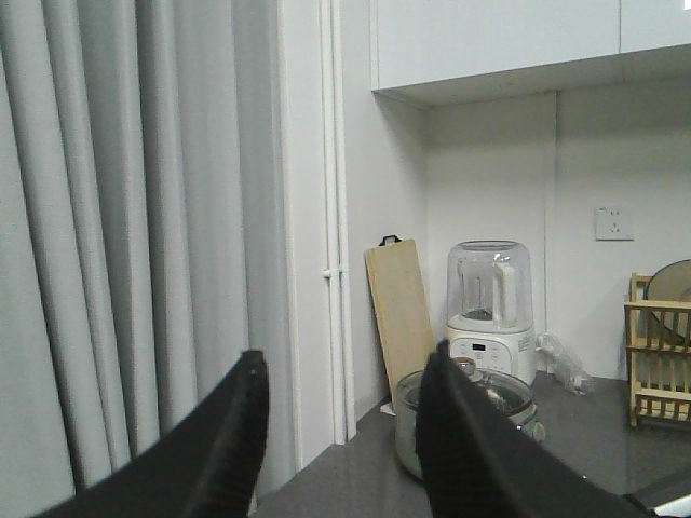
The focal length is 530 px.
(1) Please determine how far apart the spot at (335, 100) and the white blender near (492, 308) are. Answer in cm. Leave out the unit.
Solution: 62.2
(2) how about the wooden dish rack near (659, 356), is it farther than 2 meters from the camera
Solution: No.
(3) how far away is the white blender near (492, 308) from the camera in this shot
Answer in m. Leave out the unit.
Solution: 1.282
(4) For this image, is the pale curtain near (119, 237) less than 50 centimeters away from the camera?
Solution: No.
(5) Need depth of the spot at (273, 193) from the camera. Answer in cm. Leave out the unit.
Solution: 91.1
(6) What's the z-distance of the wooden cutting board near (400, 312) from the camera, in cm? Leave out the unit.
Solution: 128.0
